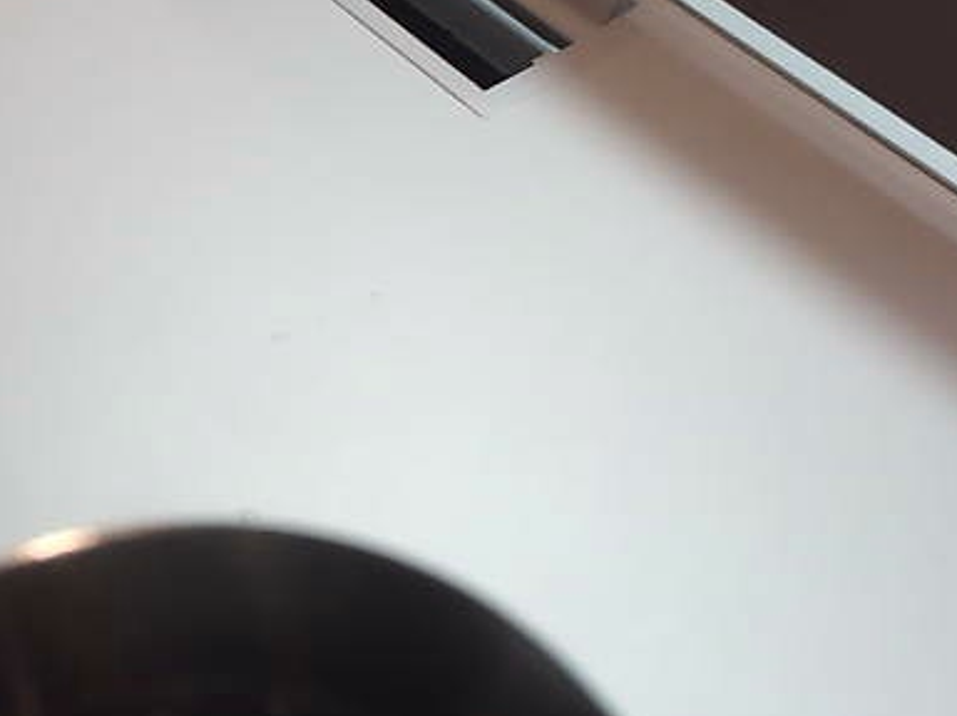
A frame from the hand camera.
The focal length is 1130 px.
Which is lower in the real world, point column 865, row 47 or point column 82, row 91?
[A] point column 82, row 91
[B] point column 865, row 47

A

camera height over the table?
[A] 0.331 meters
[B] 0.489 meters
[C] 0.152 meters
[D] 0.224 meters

A

